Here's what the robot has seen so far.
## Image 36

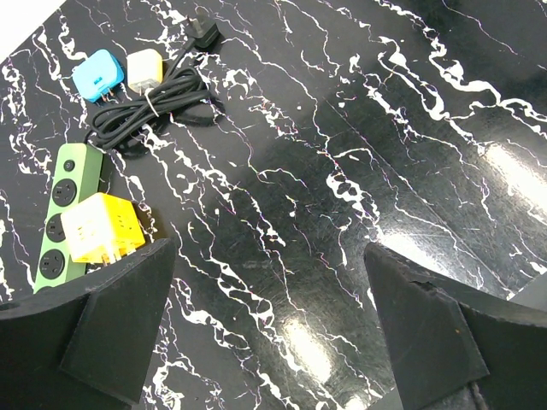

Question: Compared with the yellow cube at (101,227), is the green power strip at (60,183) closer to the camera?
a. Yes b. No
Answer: b

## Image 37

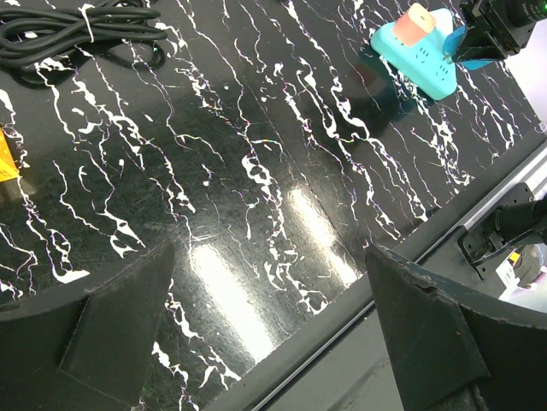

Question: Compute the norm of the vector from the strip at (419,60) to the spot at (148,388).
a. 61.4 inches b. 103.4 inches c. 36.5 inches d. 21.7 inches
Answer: d

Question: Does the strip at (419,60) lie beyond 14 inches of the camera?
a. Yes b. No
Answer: a

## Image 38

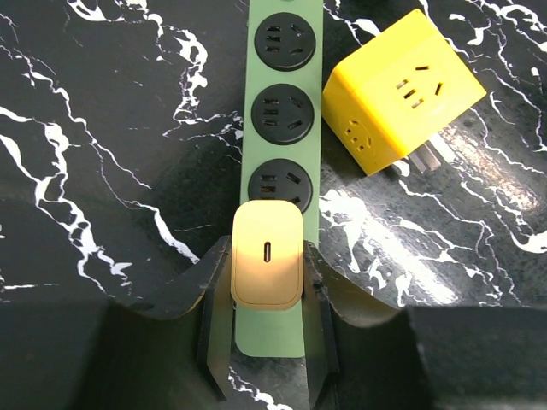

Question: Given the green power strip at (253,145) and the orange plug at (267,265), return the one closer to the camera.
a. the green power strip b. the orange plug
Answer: b

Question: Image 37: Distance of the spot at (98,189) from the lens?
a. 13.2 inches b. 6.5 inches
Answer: a

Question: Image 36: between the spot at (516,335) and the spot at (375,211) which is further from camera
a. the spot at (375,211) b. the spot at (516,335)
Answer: a

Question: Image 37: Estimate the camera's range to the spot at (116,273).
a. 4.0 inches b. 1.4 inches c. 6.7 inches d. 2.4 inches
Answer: a

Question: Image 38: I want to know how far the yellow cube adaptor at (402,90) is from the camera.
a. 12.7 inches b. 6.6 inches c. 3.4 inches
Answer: b

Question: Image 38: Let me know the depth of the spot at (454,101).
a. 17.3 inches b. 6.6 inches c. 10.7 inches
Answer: b

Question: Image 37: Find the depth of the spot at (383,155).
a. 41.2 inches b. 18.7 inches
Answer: b

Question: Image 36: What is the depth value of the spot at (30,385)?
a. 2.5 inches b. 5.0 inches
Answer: a

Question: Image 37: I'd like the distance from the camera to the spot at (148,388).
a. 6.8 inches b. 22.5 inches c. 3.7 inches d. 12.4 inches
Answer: d

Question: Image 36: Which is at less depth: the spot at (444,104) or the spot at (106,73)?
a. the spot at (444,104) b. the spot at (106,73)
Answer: a

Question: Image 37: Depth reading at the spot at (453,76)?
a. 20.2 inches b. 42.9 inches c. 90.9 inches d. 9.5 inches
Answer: a

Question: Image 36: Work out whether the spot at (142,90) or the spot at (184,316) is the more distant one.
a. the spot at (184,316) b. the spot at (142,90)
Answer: b

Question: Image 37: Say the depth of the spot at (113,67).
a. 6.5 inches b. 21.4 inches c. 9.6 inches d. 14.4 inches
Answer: d

